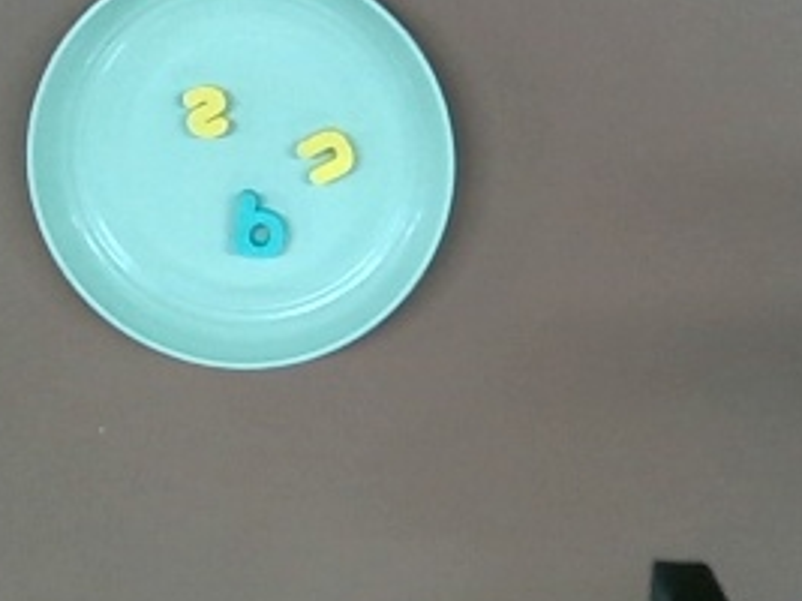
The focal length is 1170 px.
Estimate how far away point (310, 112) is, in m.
0.551
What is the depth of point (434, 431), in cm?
59.4
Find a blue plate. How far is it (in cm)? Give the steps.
Pixel: (184, 211)
Edges: (28, 160), (452, 160)
Apparent size = 452 - 28 = 424 px
True size ≈ 19.7 cm
Depth = focal length × true size / apparent size = 1170 × 19.7 / 424 = 54.4 cm
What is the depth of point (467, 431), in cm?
59.4
